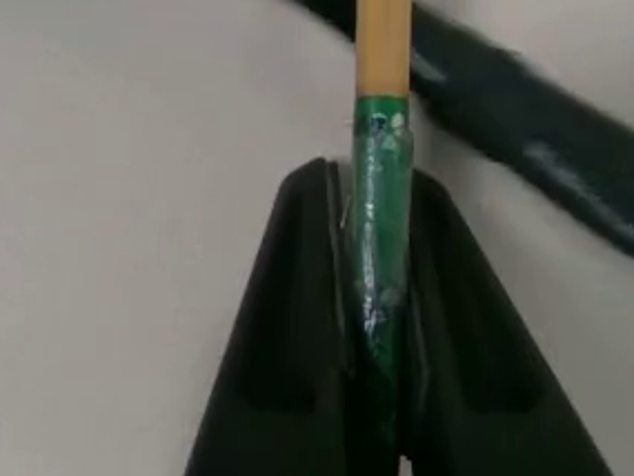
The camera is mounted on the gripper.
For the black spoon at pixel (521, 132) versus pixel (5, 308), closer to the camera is the black spoon at pixel (521, 132).
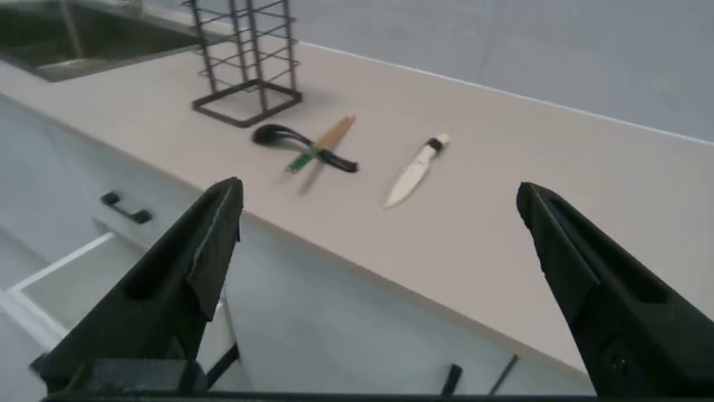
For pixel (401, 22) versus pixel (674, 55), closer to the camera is pixel (674, 55).
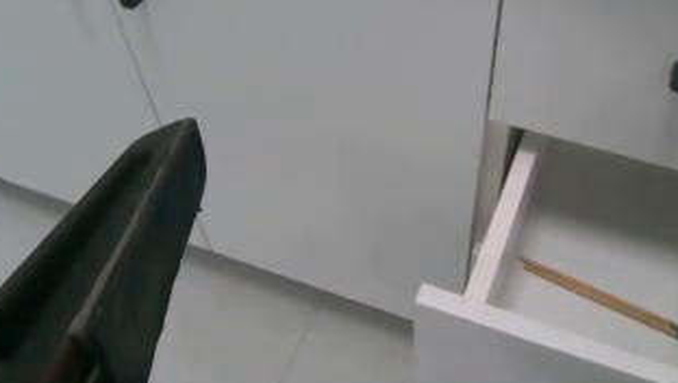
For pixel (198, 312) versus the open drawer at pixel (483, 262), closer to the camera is the open drawer at pixel (483, 262).
